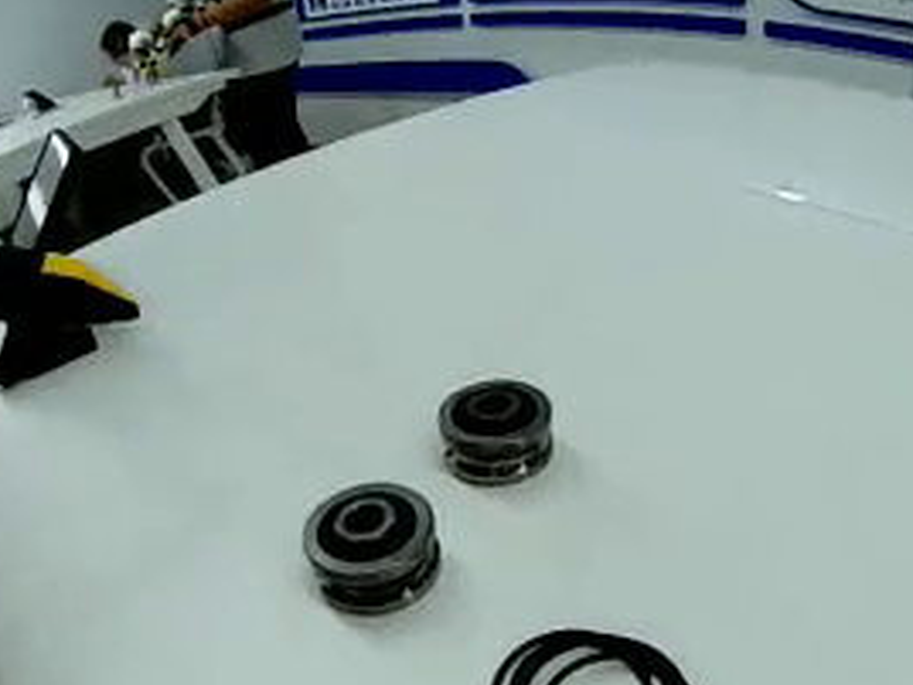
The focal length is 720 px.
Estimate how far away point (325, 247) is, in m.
0.48
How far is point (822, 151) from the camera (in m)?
0.59
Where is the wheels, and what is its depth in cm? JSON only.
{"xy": [373, 550], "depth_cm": 20.8}
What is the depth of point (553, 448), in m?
0.27
